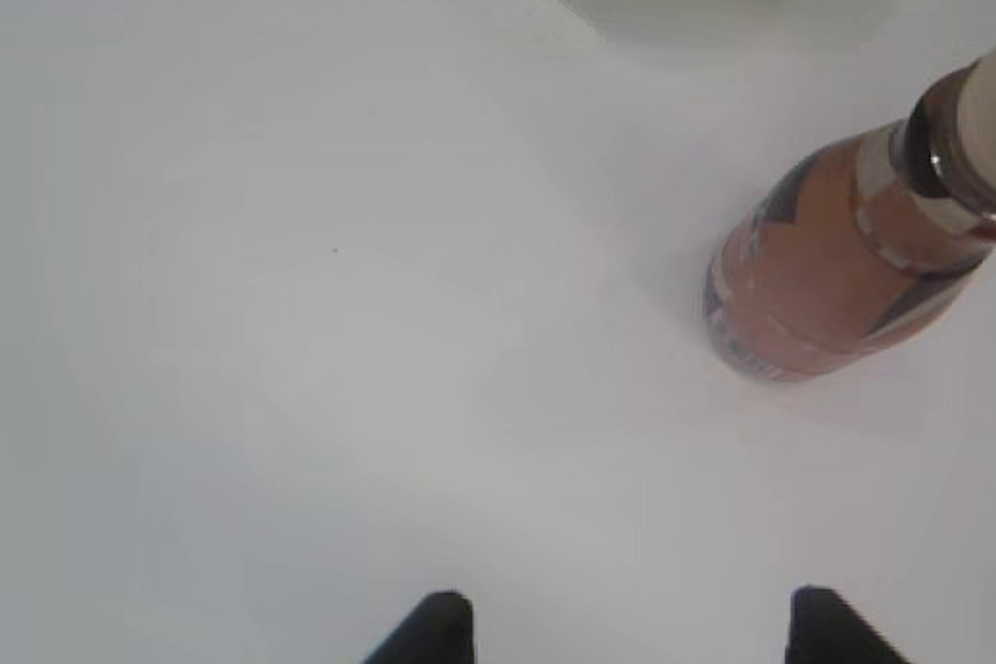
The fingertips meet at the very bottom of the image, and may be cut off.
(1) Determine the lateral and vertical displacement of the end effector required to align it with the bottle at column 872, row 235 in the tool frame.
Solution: 2.2 in right, 1.3 in up.
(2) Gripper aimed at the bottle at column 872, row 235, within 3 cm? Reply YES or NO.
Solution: NO
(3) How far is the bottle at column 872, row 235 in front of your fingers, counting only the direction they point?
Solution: About 4.5 in.
